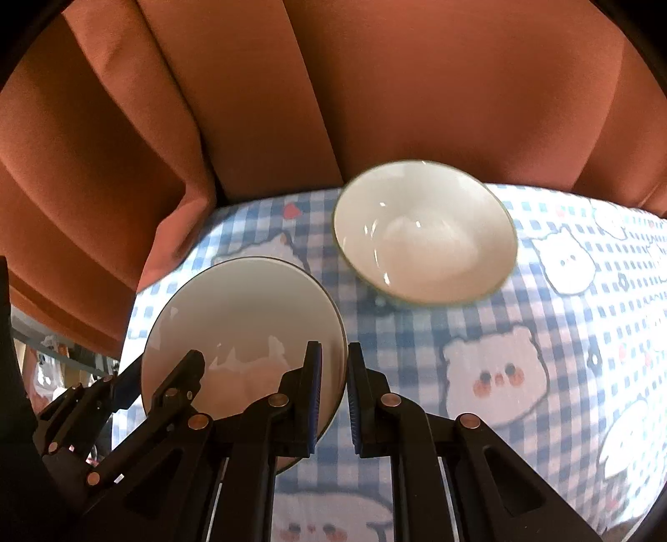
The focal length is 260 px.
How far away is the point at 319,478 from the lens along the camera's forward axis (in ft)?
0.475

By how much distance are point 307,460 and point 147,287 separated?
0.830 feet

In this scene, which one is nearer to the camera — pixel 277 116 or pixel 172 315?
pixel 172 315

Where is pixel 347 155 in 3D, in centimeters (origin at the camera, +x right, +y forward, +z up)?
(1.6, 23.3, 13.0)

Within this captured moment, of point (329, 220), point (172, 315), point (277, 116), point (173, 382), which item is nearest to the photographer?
point (173, 382)

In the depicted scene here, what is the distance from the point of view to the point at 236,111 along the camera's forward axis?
159mm

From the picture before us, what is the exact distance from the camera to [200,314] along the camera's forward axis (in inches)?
5.63

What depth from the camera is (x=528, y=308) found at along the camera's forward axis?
17.8 centimetres

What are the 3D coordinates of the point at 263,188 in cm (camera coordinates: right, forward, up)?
(-7.4, 26.0, 10.7)

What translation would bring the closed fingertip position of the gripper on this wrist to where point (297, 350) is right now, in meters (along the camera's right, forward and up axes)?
(-0.020, 0.007, 0.001)

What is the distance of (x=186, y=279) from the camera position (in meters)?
0.244

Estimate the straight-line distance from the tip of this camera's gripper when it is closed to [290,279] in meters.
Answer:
0.046

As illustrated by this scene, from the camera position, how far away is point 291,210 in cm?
26.2

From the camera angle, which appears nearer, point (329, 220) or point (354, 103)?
point (354, 103)

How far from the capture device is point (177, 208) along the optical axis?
8.49 inches

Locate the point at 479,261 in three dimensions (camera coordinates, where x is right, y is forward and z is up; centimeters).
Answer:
(10.9, 16.7, 1.8)

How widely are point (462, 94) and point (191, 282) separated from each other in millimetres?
258

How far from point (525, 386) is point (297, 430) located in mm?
187

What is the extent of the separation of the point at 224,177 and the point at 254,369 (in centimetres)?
19.7

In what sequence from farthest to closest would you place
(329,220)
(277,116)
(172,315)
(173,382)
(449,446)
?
(329,220) → (277,116) → (172,315) → (173,382) → (449,446)

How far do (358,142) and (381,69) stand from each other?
8.1cm

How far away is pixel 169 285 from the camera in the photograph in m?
0.244

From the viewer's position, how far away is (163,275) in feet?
0.809

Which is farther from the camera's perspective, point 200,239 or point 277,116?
point 200,239

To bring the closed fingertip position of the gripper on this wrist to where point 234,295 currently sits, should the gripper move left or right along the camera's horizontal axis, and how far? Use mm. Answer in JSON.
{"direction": "left", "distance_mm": 59}

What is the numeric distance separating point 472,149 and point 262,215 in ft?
0.782

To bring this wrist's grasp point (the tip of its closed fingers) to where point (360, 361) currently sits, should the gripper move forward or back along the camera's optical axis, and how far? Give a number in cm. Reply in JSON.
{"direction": "back", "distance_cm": 3.0}
